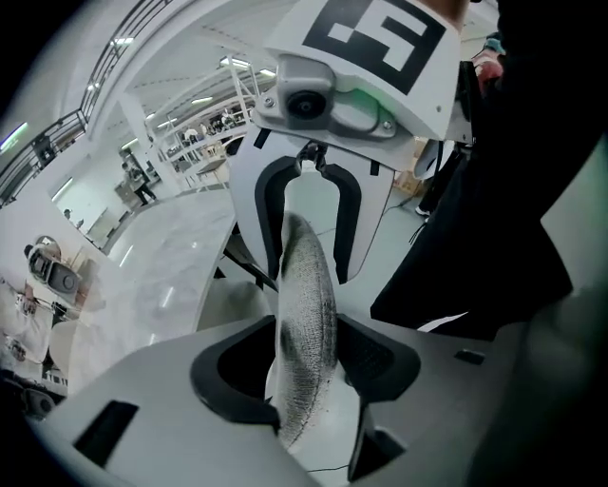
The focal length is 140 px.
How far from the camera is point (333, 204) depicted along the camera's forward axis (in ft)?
4.741

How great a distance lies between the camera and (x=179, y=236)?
0.856ft

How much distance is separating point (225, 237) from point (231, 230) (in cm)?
2.1

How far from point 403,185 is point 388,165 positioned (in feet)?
5.879

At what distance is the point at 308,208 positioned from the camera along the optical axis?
1.447 m

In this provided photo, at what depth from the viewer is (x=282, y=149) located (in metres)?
0.108

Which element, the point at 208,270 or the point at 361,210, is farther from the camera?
the point at 208,270

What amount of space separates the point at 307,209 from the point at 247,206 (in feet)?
4.457

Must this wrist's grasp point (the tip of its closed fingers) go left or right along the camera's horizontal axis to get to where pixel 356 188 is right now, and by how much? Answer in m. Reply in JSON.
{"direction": "right", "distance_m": 0.035}

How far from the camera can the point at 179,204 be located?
1.173 ft

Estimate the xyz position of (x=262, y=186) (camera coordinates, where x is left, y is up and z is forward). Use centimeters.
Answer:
(3.5, 4.8, 11.5)

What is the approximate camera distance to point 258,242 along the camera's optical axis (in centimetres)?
12.6

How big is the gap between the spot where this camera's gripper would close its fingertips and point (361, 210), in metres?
0.090

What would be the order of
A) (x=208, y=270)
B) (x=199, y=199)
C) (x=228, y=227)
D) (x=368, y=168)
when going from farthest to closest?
(x=199, y=199)
(x=228, y=227)
(x=208, y=270)
(x=368, y=168)

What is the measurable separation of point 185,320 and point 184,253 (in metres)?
0.131

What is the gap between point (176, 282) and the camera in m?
0.189

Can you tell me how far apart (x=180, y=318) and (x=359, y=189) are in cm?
27.1

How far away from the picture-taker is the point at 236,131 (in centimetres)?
182.7

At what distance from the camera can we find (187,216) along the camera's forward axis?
302 millimetres

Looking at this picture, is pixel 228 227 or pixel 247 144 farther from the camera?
pixel 228 227

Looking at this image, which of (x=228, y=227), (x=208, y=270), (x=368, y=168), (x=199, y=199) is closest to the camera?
(x=368, y=168)

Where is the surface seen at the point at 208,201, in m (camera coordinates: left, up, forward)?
(0.246, 0.110, 0.323)

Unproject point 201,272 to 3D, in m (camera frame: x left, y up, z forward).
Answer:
(0.161, -0.045, 0.196)

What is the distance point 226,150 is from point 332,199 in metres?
2.017

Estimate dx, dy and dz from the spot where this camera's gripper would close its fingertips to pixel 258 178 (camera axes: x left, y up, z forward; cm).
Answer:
(4.6, 10.9, 0.3)
